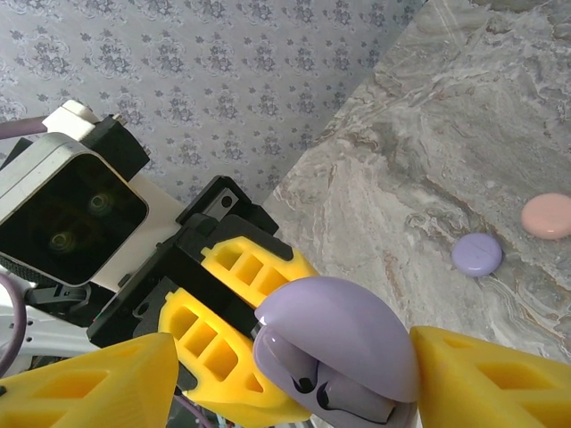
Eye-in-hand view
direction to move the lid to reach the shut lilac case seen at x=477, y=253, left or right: right
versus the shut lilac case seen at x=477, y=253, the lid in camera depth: closer
